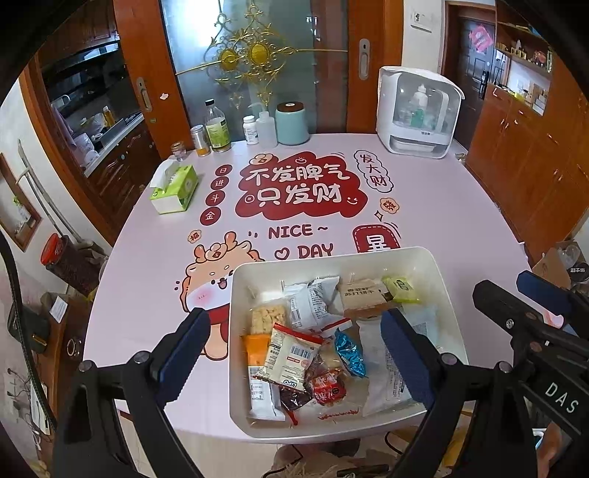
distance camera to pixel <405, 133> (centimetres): 57.1
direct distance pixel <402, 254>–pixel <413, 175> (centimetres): 38.2
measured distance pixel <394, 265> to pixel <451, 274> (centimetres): 15.9
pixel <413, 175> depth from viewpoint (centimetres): 58.3
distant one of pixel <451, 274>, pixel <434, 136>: pixel <434, 136>
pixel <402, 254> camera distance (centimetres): 33.8
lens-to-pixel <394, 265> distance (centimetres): 35.8
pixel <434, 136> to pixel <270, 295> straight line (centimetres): 68.5
